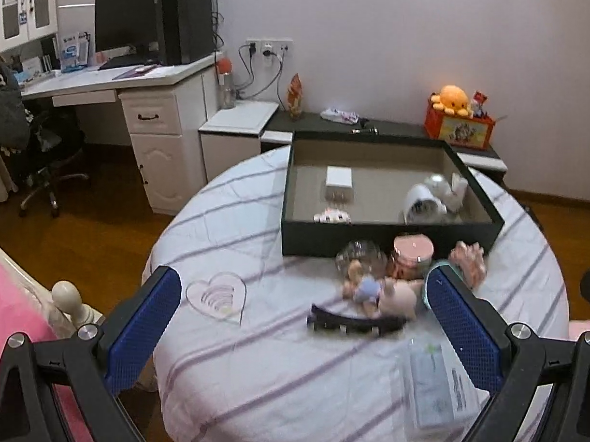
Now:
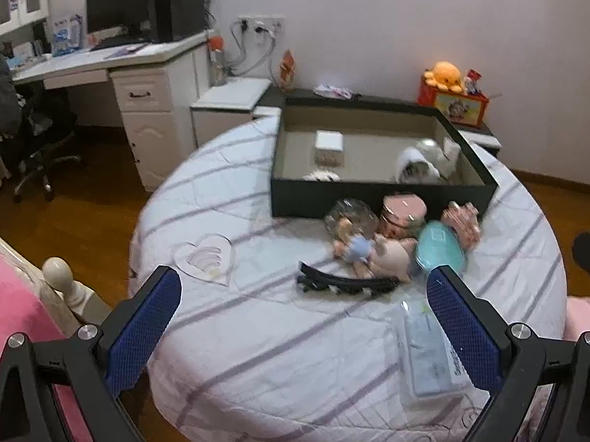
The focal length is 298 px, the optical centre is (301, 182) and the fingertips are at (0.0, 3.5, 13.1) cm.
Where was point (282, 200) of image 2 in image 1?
[293, 240]
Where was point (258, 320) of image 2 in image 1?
[270, 358]
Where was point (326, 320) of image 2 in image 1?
[336, 358]
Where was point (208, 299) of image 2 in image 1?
[222, 337]
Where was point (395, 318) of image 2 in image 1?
[402, 355]
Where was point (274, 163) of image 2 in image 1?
[285, 200]
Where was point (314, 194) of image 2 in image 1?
[324, 234]
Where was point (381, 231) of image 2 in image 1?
[390, 271]
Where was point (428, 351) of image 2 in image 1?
[432, 387]
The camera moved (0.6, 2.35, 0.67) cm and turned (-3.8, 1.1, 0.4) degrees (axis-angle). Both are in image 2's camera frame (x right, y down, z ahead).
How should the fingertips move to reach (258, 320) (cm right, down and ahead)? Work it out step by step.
In image 1: (270, 358)
Lens distortion: too large to triangulate
Depth by eye ≈ 23.3 cm
Right of the camera ≈ -3.6 cm
Down from the camera ≈ 11.7 cm
From the fingertips = (right, down, depth) - fingertips = (-3.6, 11.7, 23.3) - (0.0, 3.5, 13.1) = (-3.6, 8.2, 10.2) cm
Would closing now pinch that exact spot? no
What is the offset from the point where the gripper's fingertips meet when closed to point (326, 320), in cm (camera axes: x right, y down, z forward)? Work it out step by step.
In image 1: (336, 358)
Lens distortion: too large to triangulate
Depth by eye ≈ 23.6 cm
Right of the camera ≈ 2.2 cm
Down from the camera ≈ 11.8 cm
From the fingertips = (right, down, depth) - fingertips = (2.2, 11.8, 23.6) - (0.0, 3.5, 13.1) = (2.2, 8.3, 10.5) cm
Would closing now pinch that exact spot? no
